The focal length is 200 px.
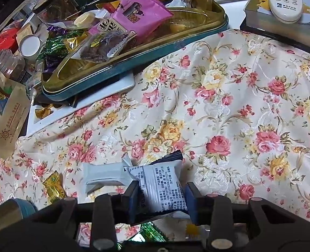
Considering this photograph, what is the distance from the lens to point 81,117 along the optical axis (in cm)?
27.9

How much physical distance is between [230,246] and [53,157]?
0.995 feet

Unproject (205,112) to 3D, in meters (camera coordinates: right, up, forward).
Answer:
(0.058, 0.016, 0.227)

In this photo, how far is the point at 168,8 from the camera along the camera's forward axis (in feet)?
0.852

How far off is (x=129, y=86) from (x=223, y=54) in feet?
0.440

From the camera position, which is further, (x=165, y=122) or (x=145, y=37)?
(x=145, y=37)

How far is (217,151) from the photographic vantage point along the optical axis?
0.206 m

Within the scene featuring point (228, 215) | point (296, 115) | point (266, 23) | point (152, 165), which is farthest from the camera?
point (266, 23)

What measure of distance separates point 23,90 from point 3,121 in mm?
79

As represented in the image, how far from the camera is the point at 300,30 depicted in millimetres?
201

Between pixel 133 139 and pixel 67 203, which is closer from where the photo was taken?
pixel 67 203

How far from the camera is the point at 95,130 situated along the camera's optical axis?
0.281m

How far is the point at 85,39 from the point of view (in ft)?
0.898

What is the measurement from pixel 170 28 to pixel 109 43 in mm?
98

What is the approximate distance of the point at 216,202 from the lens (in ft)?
0.284

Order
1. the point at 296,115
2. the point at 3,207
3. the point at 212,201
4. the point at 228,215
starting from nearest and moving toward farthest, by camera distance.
1. the point at 228,215
2. the point at 212,201
3. the point at 296,115
4. the point at 3,207

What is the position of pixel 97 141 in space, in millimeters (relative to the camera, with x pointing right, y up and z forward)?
(-80, -20, 271)

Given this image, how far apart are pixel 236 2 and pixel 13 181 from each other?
1.754 ft

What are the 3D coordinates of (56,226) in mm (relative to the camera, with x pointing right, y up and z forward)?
(-37, -37, 62)

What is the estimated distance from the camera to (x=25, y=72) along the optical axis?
0.371m

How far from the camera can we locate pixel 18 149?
0.953 ft

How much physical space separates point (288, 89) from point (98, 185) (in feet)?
0.852
